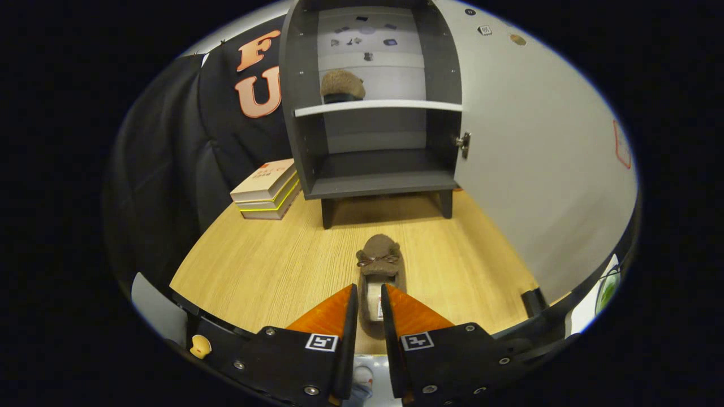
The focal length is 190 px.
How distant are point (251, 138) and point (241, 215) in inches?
18.90

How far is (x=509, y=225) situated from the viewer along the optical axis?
0.22 m

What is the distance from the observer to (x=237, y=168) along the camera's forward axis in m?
0.82

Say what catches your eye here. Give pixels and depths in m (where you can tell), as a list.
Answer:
- brown slipper [378, 271]
- wooden bench [272, 265]: 0.362 m
- shoe cabinet [374, 113]: 0.540 m

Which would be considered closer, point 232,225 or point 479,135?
point 479,135

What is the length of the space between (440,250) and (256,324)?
40.8 centimetres

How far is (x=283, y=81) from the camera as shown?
0.23m

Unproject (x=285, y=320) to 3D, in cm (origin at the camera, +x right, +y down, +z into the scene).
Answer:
(-14.1, 21.9, 24.6)

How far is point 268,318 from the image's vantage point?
0.25 m

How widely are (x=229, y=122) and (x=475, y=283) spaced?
1.19 metres

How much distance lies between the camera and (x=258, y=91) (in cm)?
55.7

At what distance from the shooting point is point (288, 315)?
0.845 feet

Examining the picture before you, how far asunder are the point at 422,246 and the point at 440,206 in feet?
0.61

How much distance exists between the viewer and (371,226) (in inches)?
17.94

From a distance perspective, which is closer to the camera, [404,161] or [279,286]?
[279,286]

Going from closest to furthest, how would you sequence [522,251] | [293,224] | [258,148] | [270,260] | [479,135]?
[522,251] < [479,135] < [270,260] < [293,224] < [258,148]

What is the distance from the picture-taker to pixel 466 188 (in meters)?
0.35

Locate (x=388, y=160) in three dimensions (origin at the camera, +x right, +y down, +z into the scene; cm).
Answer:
(6.6, -16.8, 52.2)
